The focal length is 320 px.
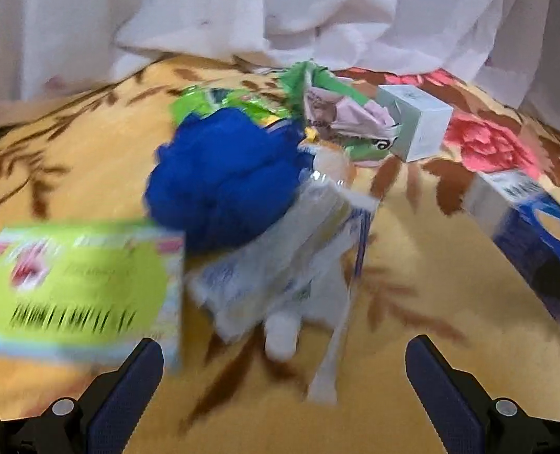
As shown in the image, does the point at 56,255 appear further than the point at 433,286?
No

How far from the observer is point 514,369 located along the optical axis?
13.8 centimetres

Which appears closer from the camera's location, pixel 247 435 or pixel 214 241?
pixel 247 435

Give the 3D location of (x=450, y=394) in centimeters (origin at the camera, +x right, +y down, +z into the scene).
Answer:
(4.7, 4.5, 7.1)

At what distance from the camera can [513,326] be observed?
0.16m

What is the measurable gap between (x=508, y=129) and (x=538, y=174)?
12.3 centimetres

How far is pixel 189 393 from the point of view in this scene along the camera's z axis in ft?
0.49

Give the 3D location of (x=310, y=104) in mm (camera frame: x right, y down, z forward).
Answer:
(27, -112, 277)

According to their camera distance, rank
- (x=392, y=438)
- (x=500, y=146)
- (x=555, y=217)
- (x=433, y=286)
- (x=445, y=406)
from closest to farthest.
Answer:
(x=445, y=406)
(x=392, y=438)
(x=555, y=217)
(x=433, y=286)
(x=500, y=146)

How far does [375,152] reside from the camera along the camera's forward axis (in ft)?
0.88

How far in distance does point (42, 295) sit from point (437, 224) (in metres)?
0.30

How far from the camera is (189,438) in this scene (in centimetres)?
12.1

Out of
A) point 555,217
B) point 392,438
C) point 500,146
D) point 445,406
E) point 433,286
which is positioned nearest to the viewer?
point 445,406

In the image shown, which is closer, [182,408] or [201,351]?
[182,408]

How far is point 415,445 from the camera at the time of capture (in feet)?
0.38

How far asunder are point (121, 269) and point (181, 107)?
181 mm

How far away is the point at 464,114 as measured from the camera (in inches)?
17.34

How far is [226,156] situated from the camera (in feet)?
0.55

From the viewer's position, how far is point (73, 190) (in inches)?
9.88

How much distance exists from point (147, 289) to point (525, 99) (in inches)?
30.16

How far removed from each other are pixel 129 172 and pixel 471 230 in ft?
1.04

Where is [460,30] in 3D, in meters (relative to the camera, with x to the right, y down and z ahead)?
(0.366, -0.418, 0.496)

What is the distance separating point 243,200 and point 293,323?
69 millimetres
